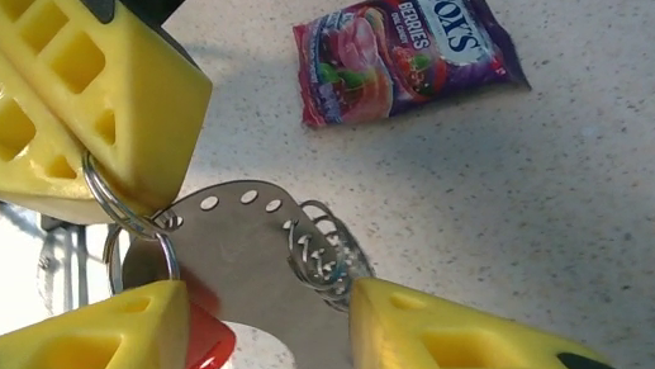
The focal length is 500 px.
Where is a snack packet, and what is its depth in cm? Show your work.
Pixel: (427, 41)
Endpoints: (299, 71), (501, 25)
Apparent size = √((501 − 299)² + (71 − 25)²) = 207 px
True size ≈ 16.1 cm
Depth = focal length × true size ÷ apparent size = 500 × 16.1 ÷ 207 = 38.9 cm
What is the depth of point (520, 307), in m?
0.270
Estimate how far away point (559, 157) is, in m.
0.312
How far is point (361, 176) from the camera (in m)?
0.354
